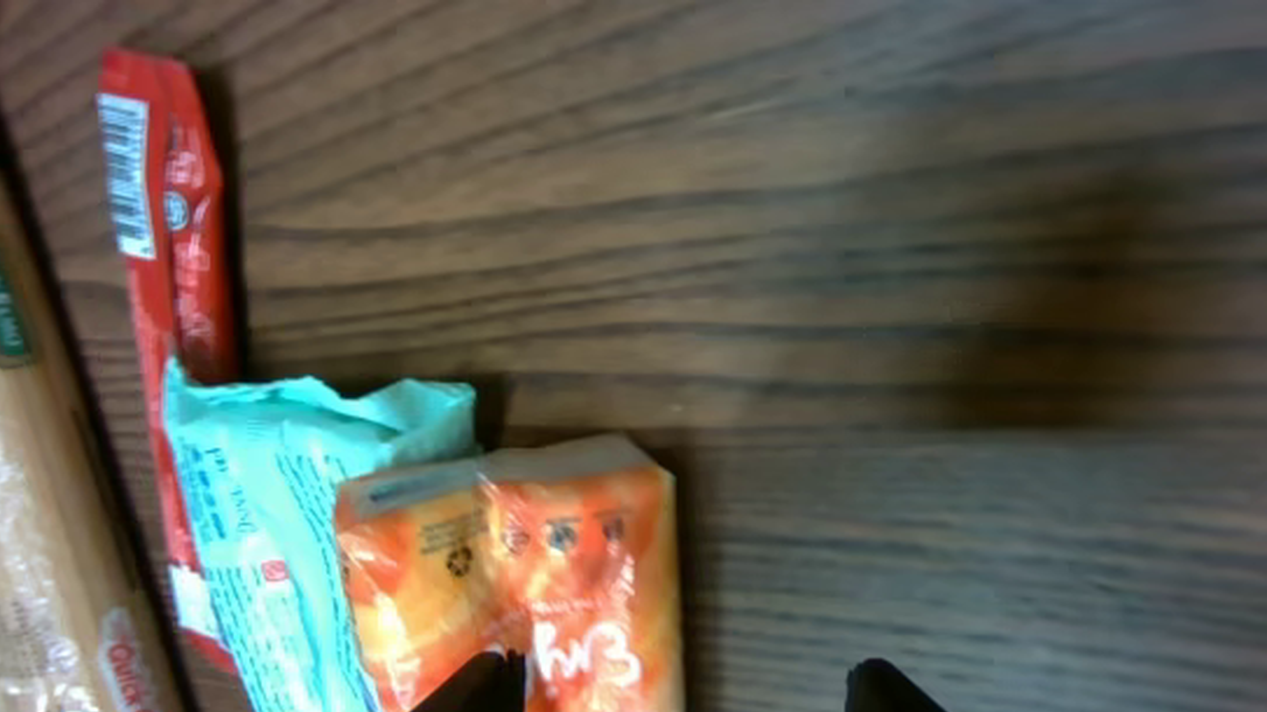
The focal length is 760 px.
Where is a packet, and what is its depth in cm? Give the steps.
Pixel: (505, 547)
Opposite edges: (366, 671), (678, 625)
Span in the image = sqrt((678 - 366)^2 + (671 - 625)^2) = 315 px
Real span ≈ 5.0 cm
Distance from the camera = focal length * real span / span in the image = 760 * 5.0 / 315 = 12.1 cm
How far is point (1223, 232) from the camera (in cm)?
10.1
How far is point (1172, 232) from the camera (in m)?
0.10
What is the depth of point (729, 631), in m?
0.15
